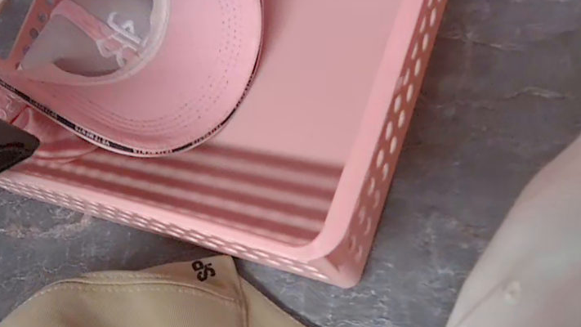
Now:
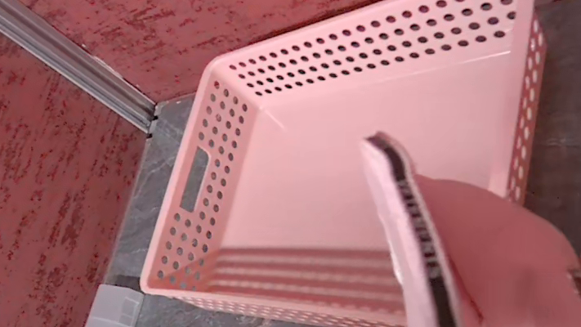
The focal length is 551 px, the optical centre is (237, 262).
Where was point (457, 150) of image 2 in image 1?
[345, 27]
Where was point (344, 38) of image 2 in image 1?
out of view
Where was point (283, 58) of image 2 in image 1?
out of view
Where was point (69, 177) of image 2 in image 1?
out of view
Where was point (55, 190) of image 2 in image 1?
out of view
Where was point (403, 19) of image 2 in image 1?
out of view
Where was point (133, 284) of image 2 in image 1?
out of view
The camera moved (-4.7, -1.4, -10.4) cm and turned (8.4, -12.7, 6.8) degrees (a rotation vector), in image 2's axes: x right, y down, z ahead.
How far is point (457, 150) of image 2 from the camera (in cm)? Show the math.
Match in image 1: (345, 27)
Lens distortion: small, but non-square pixels can throw off triangulation
Depth ≈ 45.5 cm
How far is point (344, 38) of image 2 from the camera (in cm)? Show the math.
Match in image 1: out of view, so can't triangulate
Depth ≈ 50.3 cm
